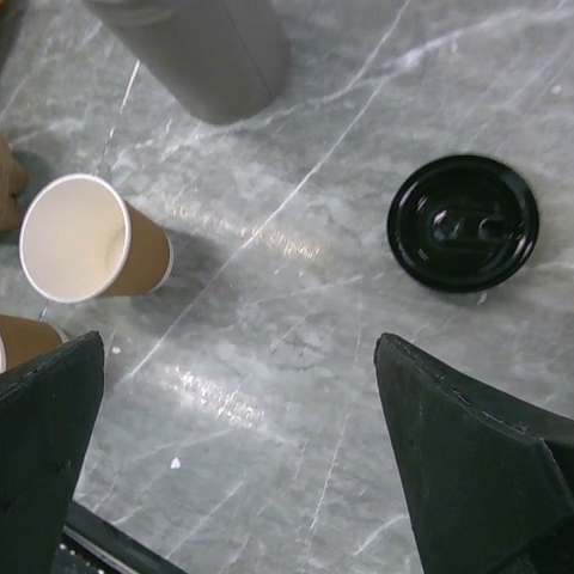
Is the gripper going to be short of the cup at (86, 245) even after moving 30 centimetres in the direction it points? no
How far is the fingertip position from the lid at (464, 220)? 22.7 centimetres
The cup at (86, 245), left of the hand or right of it? left
